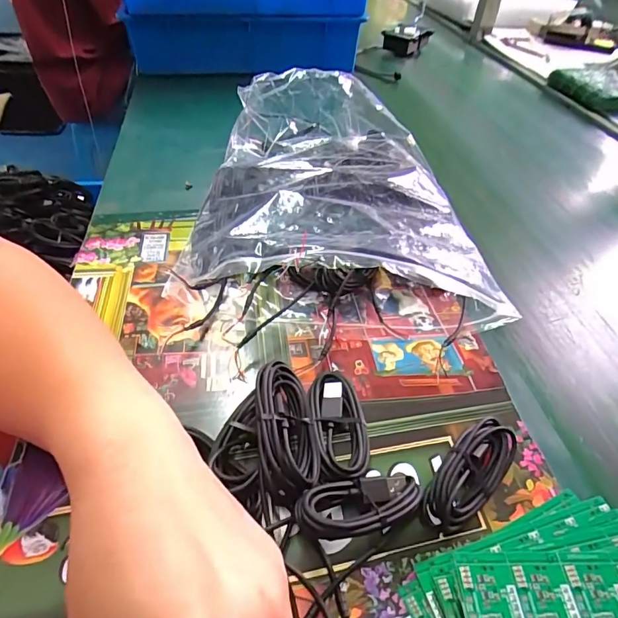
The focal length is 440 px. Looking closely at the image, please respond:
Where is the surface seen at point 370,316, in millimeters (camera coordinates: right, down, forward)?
(51, 6, 361)

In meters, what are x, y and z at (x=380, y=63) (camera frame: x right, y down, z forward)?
(0.152, -0.526, 0.942)

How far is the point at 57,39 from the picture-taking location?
3.390ft

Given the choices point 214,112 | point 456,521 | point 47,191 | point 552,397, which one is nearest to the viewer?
point 456,521

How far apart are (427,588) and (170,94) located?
0.759 m

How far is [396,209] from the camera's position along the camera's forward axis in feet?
1.291

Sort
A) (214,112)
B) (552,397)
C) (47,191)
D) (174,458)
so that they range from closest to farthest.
1. (174,458)
2. (552,397)
3. (214,112)
4. (47,191)

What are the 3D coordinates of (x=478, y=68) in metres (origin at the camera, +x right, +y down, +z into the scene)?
(0.390, -0.555, 1.015)

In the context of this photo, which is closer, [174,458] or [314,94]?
[174,458]

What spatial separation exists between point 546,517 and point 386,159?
34.3 cm

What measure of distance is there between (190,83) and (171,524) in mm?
752

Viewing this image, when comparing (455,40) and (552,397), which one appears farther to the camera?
(455,40)

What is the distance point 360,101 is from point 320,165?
129 millimetres

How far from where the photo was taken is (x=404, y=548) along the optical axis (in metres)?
0.240

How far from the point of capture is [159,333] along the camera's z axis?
0.340 meters

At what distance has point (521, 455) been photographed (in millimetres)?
280

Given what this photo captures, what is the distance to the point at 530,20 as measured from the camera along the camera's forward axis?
1061mm

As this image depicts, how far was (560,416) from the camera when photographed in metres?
0.311

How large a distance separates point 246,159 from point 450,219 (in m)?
0.223

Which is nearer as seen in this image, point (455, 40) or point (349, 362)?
point (349, 362)

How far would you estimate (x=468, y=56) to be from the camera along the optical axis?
103.9 centimetres

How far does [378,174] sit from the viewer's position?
423mm

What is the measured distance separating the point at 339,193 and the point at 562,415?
9.86 inches
